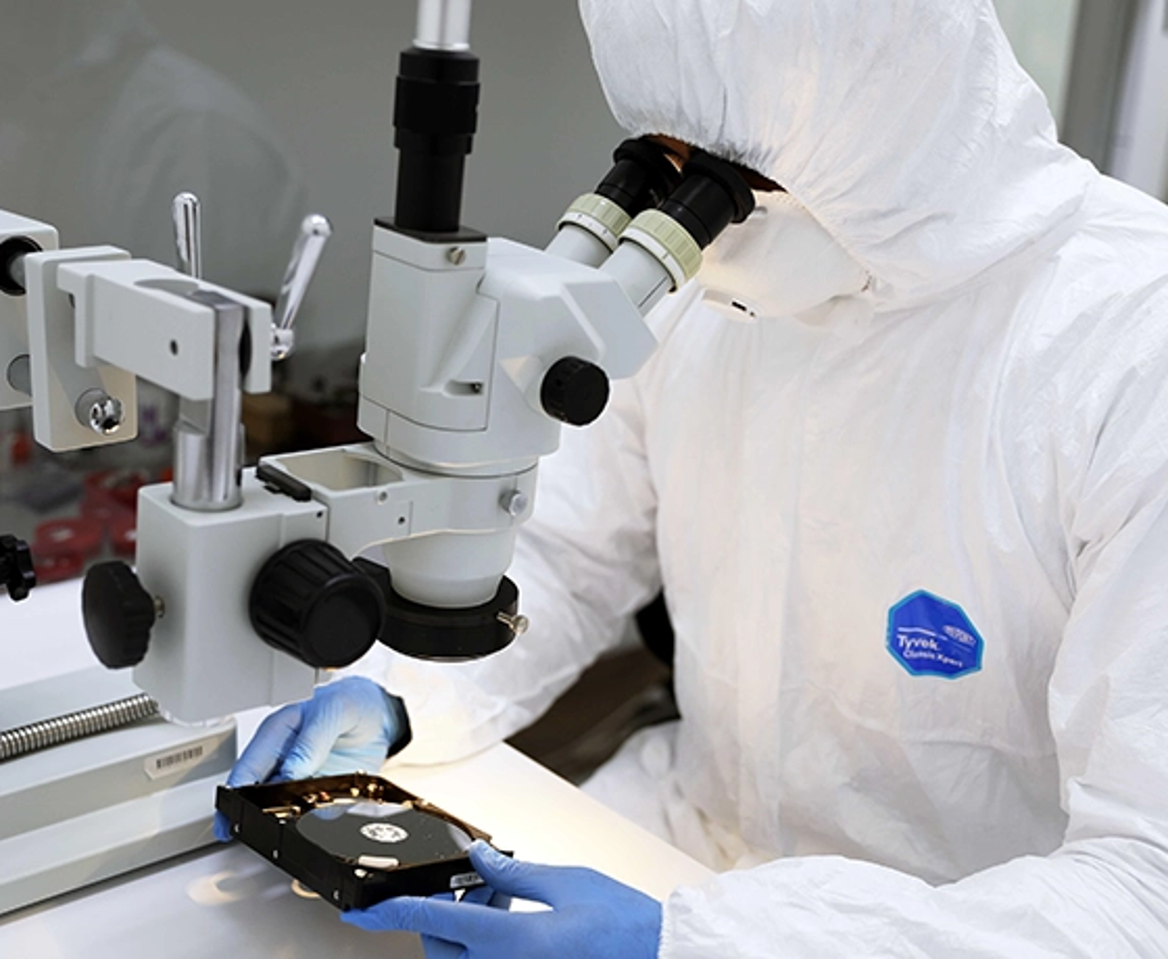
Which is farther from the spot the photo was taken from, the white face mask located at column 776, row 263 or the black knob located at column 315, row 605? The white face mask, I'd say.
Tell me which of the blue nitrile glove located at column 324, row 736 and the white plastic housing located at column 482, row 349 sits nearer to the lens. The white plastic housing is closer.
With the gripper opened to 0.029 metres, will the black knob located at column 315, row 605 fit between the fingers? No
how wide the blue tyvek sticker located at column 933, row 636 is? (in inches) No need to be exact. The blue tyvek sticker located at column 933, row 636: about 3 inches.
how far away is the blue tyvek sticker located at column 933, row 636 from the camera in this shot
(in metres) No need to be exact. Depth: 1.27 metres.
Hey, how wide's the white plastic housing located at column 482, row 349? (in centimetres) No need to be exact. Probably around 13 centimetres.
